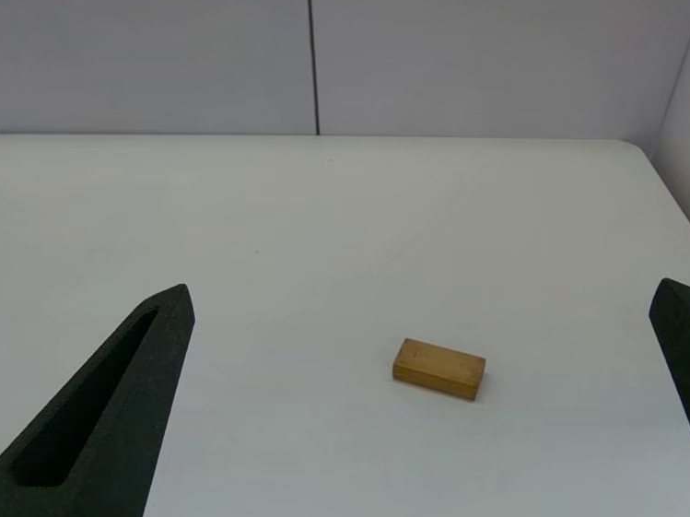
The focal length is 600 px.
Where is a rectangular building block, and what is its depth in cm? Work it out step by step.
Position in the image: (438, 368)
Opposite edges: (395, 357), (482, 380)
Apparent size = √((482 - 395)² + (380 - 357)²) = 90 px
Real size ≈ 5.6 cm
Distance from the camera = focal length × real size / apparent size = 600 × 5.6 / 90 = 37.3 cm
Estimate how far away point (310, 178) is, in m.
0.60
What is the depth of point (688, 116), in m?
0.58
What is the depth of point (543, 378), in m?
0.39
